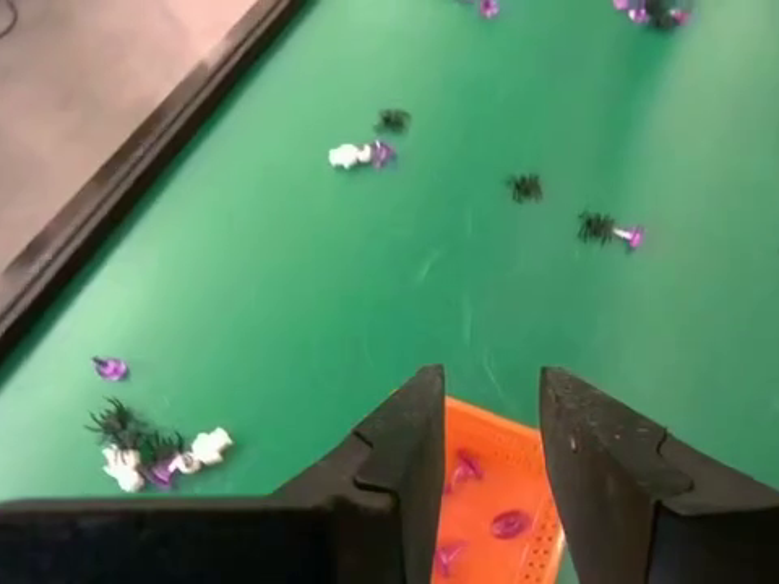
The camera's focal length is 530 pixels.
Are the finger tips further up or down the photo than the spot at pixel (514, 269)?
In the photo, the finger tips appear further down.
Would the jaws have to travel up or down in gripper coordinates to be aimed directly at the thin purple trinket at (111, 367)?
In the end effector's frame, the vertical direction toward the thin purple trinket at (111, 367) is down.
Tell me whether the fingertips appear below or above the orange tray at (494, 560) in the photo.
In the photo, the fingertips are above the orange tray at (494, 560).
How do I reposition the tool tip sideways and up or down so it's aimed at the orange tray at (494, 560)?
The move is 1.8 centimetres right and 19.6 centimetres down.
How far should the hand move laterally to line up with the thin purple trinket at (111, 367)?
Should be 26.1 centimetres left.
